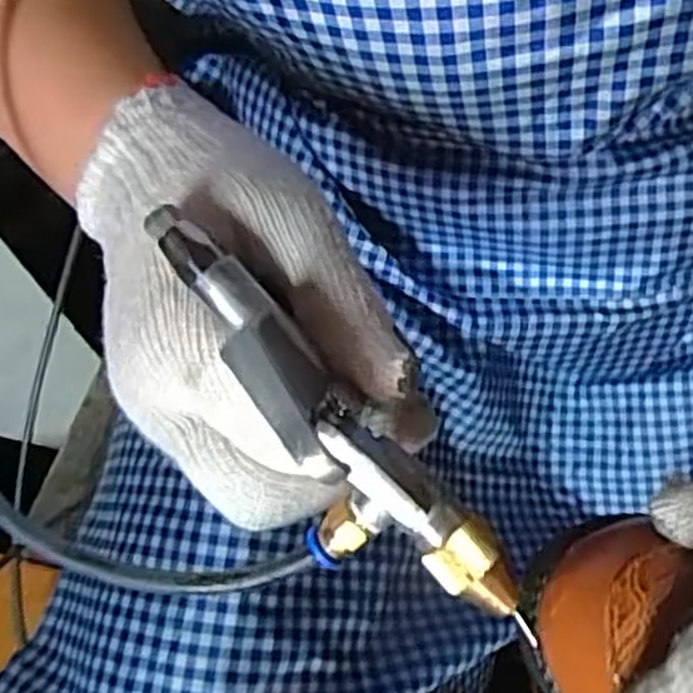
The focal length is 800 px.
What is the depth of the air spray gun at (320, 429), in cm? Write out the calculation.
Opposite edges: (147, 226), (537, 649)
Actual size ≈ 13.6 cm
Apparent size = √((537 − 147)² + (649 − 226)²) = 575 px
Distance = focal length × actual size ÷ apparent size = 800 × 13.6 ÷ 575 = 18.9 cm
